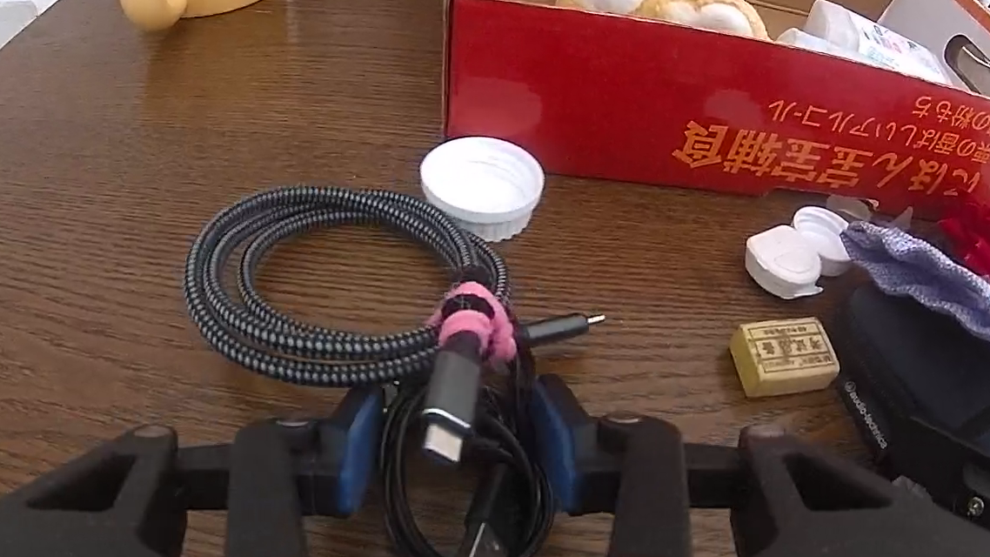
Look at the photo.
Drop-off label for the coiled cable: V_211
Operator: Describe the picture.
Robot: A robot gripper reaches over a wooden table with coiled cables, white plastic caps, a small yellowish block, a dark pouch and a red box with Asian lettering.
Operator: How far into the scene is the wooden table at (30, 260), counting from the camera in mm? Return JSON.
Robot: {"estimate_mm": 198}
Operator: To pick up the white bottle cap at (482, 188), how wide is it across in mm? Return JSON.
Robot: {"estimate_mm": 42}
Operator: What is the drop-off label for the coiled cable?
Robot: V_211
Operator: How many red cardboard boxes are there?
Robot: There is one red cardboard box.
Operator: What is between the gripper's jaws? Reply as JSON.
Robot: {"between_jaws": "black cable"}
